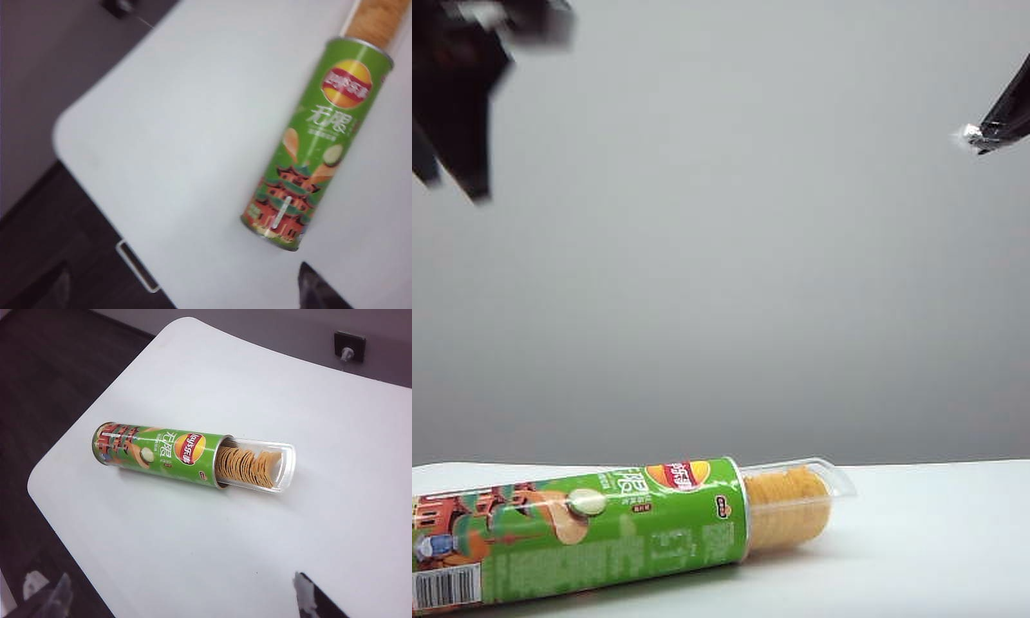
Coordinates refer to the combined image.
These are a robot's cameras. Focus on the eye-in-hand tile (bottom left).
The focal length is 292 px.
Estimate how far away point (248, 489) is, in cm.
38.4
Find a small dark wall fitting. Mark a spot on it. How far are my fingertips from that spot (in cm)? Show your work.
Where the fingertips would meet: pixel (182, 576), depth ≈ 9.6 cm
Small dark wall fitting: pixel (349, 344), depth ≈ 83.7 cm
Ahead = object depth − fingertip depth = 83.7 − 9.6 = 74.1 cm
Right of the fingertips ≈ 40.8 cm
Down from the fingertips ≈ -37.2 cm
Distance = √(ahead² + right² + down²) = √(74.1² + 40.8² + (-37.2)²) = 92.4 cm
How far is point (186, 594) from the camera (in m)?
0.348
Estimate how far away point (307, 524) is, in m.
0.337
